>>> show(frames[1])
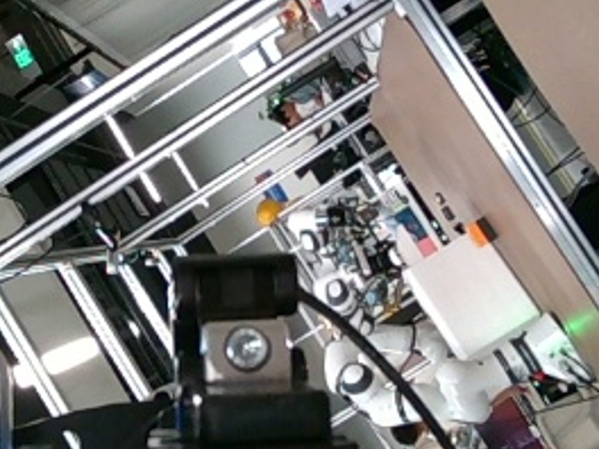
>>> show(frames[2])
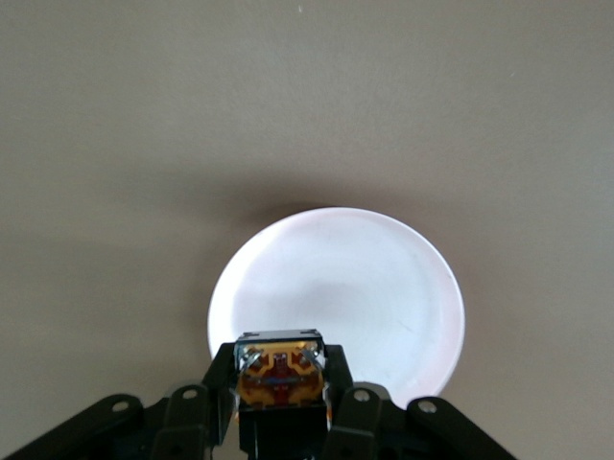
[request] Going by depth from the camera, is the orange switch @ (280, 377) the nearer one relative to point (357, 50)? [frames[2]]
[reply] yes
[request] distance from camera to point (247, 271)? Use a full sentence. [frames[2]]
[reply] The camera sees point (247, 271) at a depth of 0.270 m.
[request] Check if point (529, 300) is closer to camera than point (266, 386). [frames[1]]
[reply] no
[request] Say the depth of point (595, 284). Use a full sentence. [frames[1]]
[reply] Point (595, 284) lies at roughly 1.999 m from the camera.
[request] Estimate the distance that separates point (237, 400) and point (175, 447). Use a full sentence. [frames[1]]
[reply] The straight-line distance between point (237, 400) and point (175, 447) is 0.014 m.
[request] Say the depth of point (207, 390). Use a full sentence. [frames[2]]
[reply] The camera sees point (207, 390) at a depth of 0.120 m.
